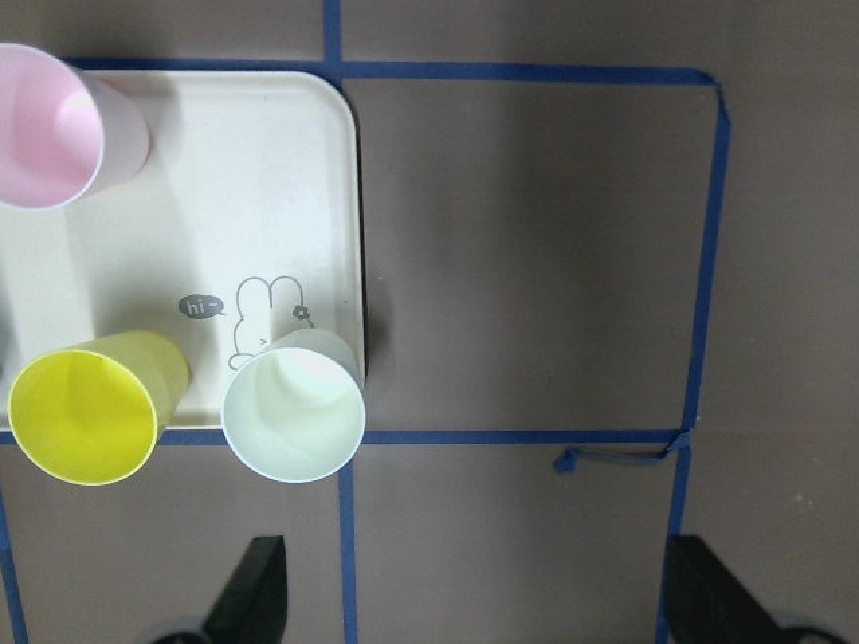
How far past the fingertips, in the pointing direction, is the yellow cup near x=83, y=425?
~20.0 centimeters
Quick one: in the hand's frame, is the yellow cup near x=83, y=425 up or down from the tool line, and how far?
down 2.5 centimeters
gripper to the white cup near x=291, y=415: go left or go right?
left
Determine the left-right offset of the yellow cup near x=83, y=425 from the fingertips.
left 21.8 centimeters
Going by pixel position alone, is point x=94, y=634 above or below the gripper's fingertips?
below
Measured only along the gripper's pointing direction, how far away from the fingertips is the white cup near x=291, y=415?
~23.4 centimeters
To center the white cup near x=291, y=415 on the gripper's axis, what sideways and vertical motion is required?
left 10.4 centimeters, down 2.7 centimeters
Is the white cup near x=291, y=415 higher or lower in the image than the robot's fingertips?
higher
